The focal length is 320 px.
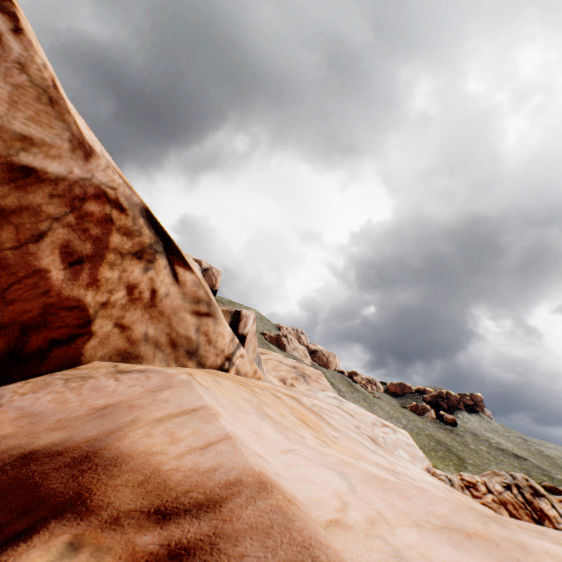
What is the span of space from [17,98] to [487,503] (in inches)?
2281

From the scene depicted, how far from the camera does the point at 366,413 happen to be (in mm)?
22336

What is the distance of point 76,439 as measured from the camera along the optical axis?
10.2 feet

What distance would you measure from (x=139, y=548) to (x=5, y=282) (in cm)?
541

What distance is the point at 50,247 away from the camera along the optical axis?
226 inches

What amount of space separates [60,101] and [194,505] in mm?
7344

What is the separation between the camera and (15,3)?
6508 millimetres

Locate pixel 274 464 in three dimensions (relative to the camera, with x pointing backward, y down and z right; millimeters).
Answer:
(-3232, 1907, -65)

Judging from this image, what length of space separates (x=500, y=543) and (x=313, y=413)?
16.2 feet

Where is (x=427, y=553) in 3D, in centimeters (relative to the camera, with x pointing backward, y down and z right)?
(-216, 193, 104)

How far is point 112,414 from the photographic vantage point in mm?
3635

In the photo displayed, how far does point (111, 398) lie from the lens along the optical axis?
13.9 ft

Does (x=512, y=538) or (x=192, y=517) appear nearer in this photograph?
(x=192, y=517)

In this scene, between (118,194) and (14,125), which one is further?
(118,194)

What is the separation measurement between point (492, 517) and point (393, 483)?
3.16 ft

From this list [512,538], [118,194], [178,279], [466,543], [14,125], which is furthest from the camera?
[178,279]

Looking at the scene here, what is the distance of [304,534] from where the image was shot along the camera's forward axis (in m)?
1.74

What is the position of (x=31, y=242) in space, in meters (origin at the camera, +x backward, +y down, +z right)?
(-5.54, -0.64, -4.23)

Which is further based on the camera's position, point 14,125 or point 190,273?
point 190,273

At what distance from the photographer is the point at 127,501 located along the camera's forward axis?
2109mm

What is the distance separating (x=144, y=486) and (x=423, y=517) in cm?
240

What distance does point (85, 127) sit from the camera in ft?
22.5

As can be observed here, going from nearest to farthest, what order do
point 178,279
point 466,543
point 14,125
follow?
point 466,543
point 14,125
point 178,279
